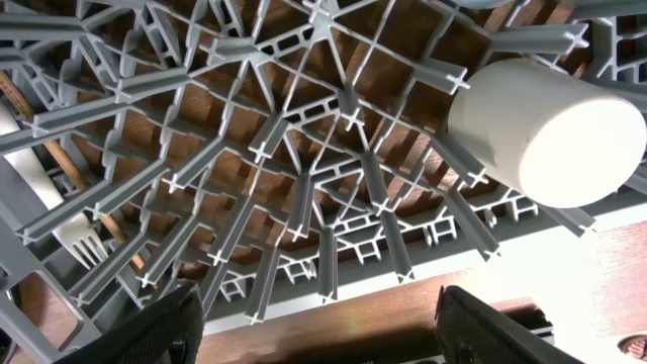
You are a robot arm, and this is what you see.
The white cup at column 542, row 131 is how far from the camera? No need to be exact. Reply in plain English.
0.15 meters or so.
Is the white cup at column 542, row 131 further left than the gripper is? Write 1 for yes and 0 for no.
0
